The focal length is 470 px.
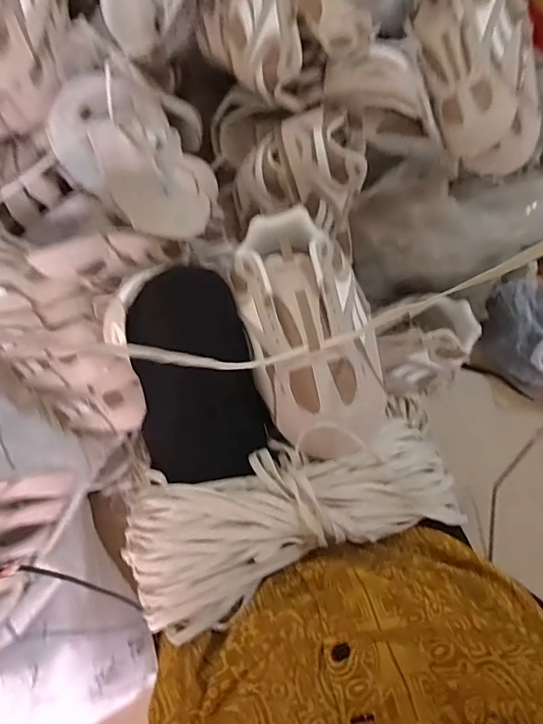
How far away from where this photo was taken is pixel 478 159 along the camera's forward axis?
683 millimetres

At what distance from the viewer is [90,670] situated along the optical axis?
0.621m

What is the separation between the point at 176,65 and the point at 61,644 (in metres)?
0.872

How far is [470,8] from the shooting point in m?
0.616

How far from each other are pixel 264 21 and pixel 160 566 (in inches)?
25.63

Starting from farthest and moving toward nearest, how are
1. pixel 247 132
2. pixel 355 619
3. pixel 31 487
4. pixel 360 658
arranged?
pixel 247 132
pixel 31 487
pixel 355 619
pixel 360 658

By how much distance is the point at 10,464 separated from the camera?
0.707 m

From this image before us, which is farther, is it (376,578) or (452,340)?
(452,340)

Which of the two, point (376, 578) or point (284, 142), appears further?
point (284, 142)

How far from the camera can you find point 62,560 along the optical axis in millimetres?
641

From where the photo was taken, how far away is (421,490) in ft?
1.338

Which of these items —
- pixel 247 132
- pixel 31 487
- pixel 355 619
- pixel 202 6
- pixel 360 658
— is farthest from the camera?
pixel 247 132

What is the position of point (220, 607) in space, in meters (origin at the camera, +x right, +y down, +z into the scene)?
(-0.042, 0.199, 0.383)

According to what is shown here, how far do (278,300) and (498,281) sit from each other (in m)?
0.503

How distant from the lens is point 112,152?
26.66 inches

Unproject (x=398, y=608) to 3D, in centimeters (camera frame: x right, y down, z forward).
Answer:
(9.6, 18.4, 35.3)

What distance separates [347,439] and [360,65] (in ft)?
1.651

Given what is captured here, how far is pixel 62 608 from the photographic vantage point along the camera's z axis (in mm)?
635

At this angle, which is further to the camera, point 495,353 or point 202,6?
point 495,353

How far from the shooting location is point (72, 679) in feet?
2.007

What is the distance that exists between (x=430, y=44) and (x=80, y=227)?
2.004ft

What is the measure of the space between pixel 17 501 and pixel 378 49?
29.34 inches

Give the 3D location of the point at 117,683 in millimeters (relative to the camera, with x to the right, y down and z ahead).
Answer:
(-213, 443, 649)
